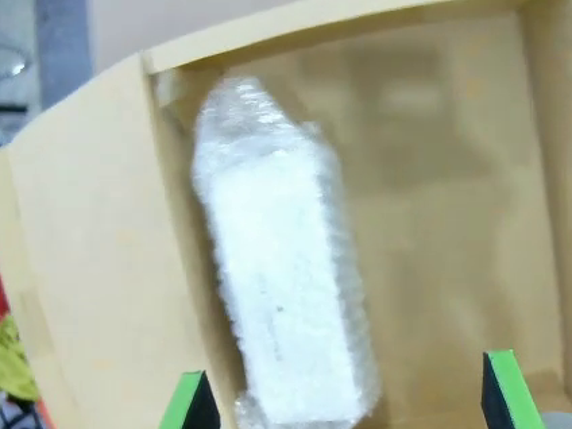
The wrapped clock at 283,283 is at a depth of 216 millimeters.
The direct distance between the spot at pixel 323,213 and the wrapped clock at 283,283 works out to 36 millimeters.
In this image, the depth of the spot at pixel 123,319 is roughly 240 millimeters.
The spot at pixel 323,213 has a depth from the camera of 214 millimeters.
